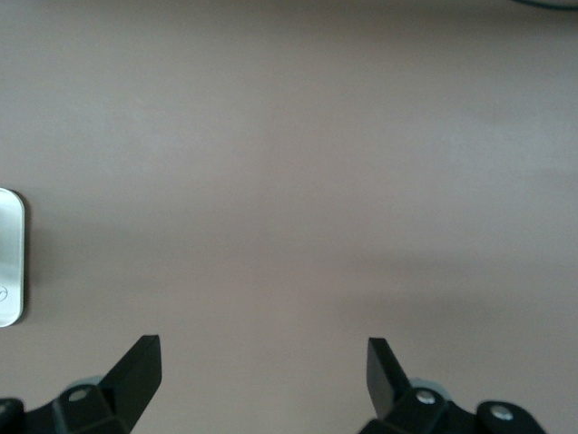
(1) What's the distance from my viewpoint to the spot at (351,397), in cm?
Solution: 58.1 cm
